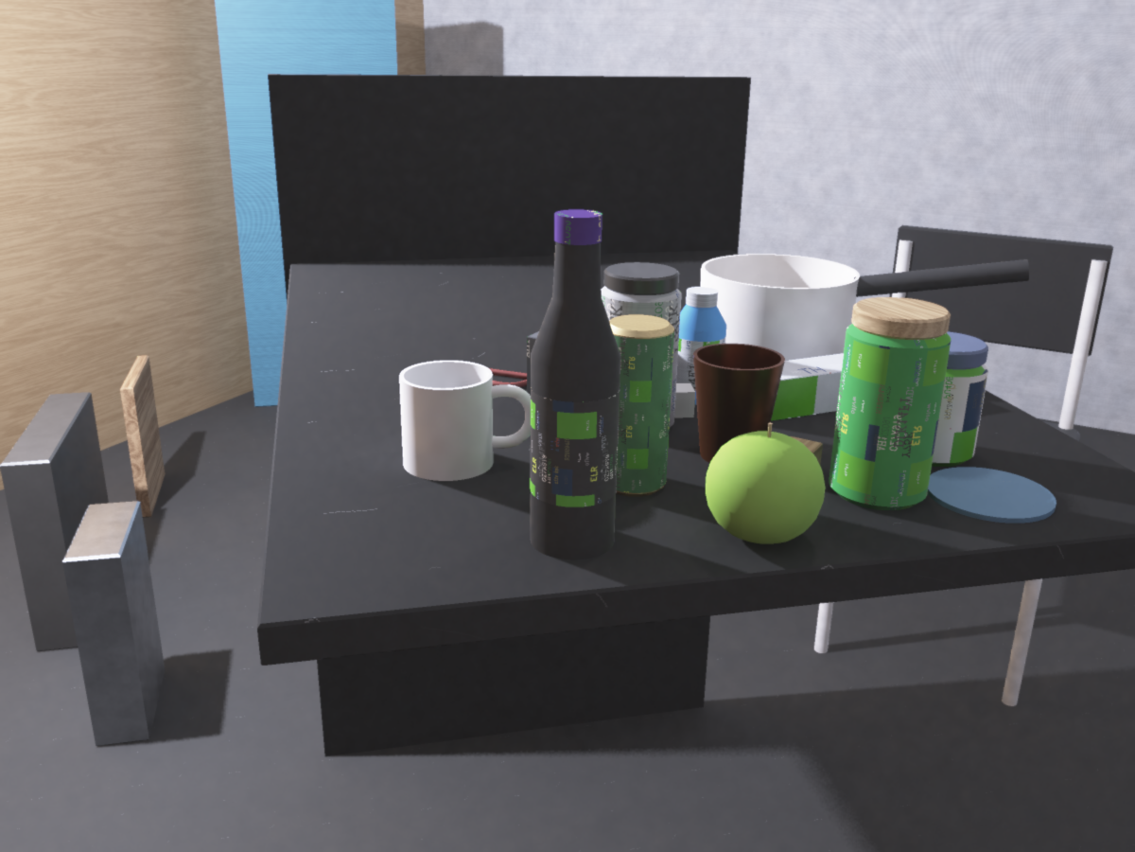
**Question:** Could you estimate how far the pot @ x=819, y=309 is from the camera (millimetres)? Digits only.
**Answer:** 1071

**Question:** Can you tell me whether the surface at x=58, y=312 or the bottle @ x=574, y=402 is closer to the camera?
**Answer:** bottle @ x=574, y=402

**Question:** Depth of the cup @ x=734, y=392 from the viewer (millimetres)? Digits only.
**Answer:** 832

**Question:** which is deeper the surface at x=841, y=445 or the surface at x=389, y=788
**Answer:** surface at x=389, y=788

**Question:** Estimate the camera's range to the mug @ x=453, y=419. (Unit: millimetres) Digits only.
**Answer:** 814

**Question:** What is the true 3D distance from the pot @ x=819, y=309 to the mug @ x=453, y=419 (millimetres)? Digits only.
**Answer:** 449

**Question:** Where along the depth axis is the surface at x=803, y=369, counting from the camera (millimetres)? Digits only.
**Answer:** 985

